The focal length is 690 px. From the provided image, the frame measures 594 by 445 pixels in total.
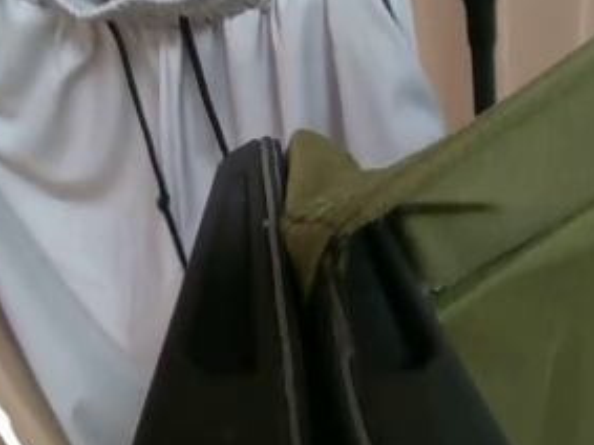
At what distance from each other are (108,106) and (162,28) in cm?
10.2

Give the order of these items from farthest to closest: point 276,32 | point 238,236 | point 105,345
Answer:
point 105,345, point 276,32, point 238,236

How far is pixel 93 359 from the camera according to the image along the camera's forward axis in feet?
2.23

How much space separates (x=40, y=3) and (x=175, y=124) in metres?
0.12

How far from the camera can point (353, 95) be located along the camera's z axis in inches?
13.78

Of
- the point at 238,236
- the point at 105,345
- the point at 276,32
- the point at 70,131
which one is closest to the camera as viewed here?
the point at 238,236

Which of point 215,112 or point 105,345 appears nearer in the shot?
point 215,112

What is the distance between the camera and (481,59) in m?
0.64

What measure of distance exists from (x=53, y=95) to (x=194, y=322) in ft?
1.36

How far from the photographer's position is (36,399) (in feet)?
2.35

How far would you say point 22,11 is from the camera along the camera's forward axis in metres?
0.42

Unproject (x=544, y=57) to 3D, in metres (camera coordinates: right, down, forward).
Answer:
(0.350, -0.236, 1.007)

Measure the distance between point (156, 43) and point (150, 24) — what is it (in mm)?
13

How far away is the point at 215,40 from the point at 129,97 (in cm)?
9.3

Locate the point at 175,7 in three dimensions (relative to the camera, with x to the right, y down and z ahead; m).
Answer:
(-0.063, -0.111, 0.346)

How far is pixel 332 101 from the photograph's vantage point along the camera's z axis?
1.192 ft

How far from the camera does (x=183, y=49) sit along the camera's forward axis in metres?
0.39

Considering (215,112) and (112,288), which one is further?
(112,288)

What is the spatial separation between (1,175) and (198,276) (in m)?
0.49

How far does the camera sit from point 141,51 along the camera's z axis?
39.2 cm

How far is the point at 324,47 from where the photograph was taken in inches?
13.58

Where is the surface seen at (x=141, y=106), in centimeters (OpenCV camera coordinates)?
(-9.7, -7.3, 41.9)

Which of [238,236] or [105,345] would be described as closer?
[238,236]
